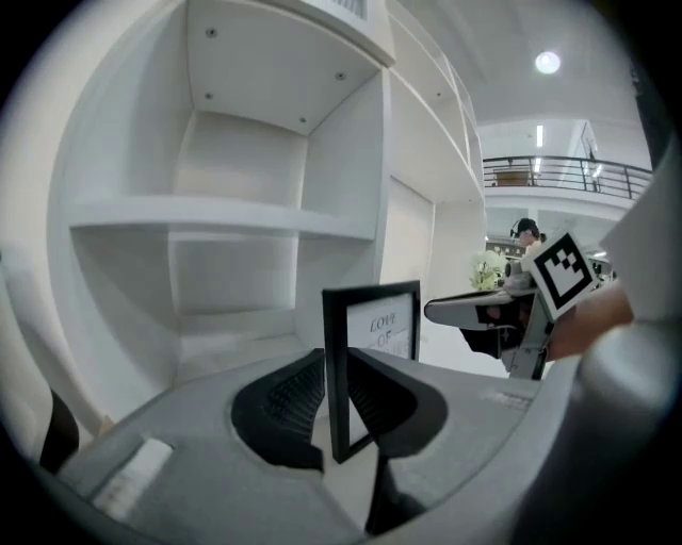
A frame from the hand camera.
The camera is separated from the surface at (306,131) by 287 millimeters.
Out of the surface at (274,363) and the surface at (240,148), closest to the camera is the surface at (274,363).
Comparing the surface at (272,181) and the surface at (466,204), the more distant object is the surface at (466,204).
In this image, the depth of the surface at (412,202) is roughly 613 millimeters.
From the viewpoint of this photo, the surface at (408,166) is 424 millimeters away.
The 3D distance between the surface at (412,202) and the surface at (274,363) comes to 721 millimeters.
